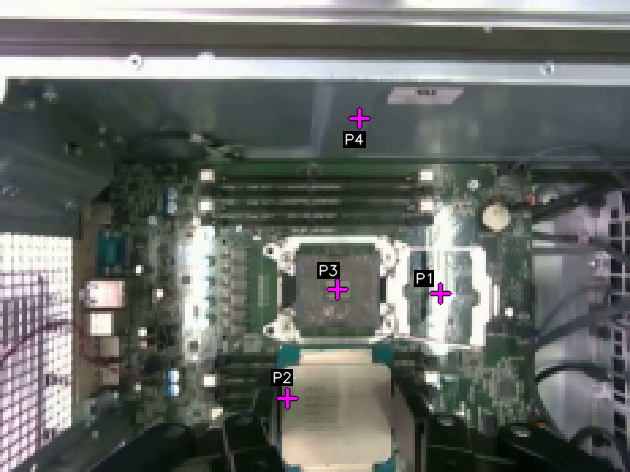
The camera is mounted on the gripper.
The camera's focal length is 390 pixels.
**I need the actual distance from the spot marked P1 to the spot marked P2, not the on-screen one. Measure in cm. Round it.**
17

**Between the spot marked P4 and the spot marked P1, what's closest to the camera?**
spot marked P4

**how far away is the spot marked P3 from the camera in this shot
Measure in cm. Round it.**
27

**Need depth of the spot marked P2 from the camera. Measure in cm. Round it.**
14

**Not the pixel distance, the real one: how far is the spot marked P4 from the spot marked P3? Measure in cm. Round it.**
12

